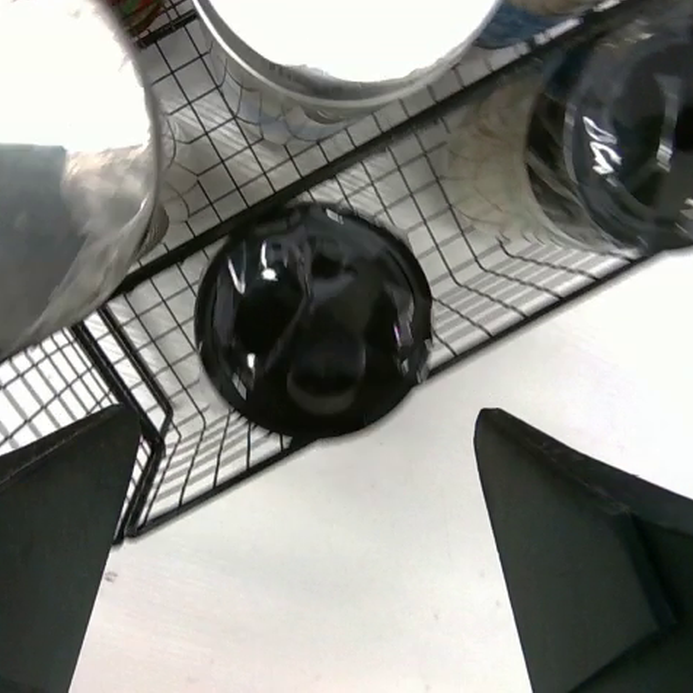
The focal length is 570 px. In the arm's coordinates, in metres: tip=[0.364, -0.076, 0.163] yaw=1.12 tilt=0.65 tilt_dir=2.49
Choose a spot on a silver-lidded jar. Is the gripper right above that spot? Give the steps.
Silver-lidded jar: at (302, 66)
Going straight down, the gripper lands at: (306, 417)
Error right in the image ≈ -0.005 m
Error up in the image ≈ 0.075 m
Image right, in the arm's axes = (cos(yaw), sin(yaw)) = (cos(1.12), sin(1.12)) = (0.436, 0.900)
Image up, in the arm's axes = (-sin(yaw), cos(yaw)) = (-0.900, 0.436)
Move = error right × image right + error up × image up = -0.005 × (0.436, 0.900) + 0.075 × (-0.900, 0.436) = (-0.070, 0.028) m
Goal = tip + move = (0.364, -0.076) + (-0.070, 0.028) = (0.294, -0.048) m
Distance to move = √((-0.070)² + 0.028²) = 0.075 m
Lined up (within 0.02 m)? 0.075 ≥ 0.02, so no
